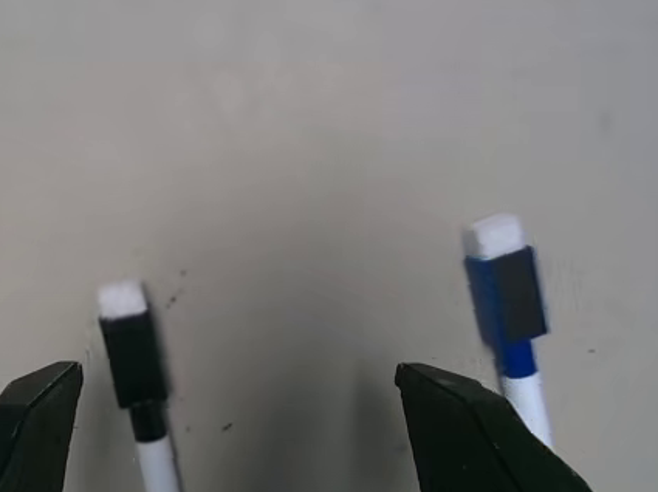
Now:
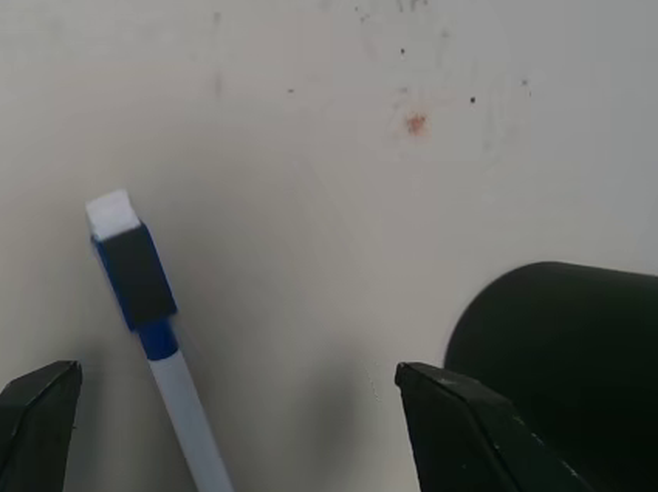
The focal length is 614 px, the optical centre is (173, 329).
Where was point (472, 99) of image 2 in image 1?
out of view
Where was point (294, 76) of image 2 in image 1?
out of view
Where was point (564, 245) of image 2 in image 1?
out of view
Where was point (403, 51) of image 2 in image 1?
out of view
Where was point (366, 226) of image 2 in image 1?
out of view
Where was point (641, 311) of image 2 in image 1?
out of view
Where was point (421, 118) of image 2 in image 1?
out of view
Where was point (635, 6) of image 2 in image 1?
out of view
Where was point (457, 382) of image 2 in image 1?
on the gripper
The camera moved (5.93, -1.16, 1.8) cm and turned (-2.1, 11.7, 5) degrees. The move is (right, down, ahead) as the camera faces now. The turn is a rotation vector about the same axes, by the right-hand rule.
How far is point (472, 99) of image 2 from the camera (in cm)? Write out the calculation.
Same point in image 1: out of view, so can't triangulate
Depth by eye ≈ 16.2 cm
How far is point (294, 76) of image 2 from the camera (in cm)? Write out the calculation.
Same point in image 1: out of view, so can't triangulate
Depth by eye ≈ 14.7 cm
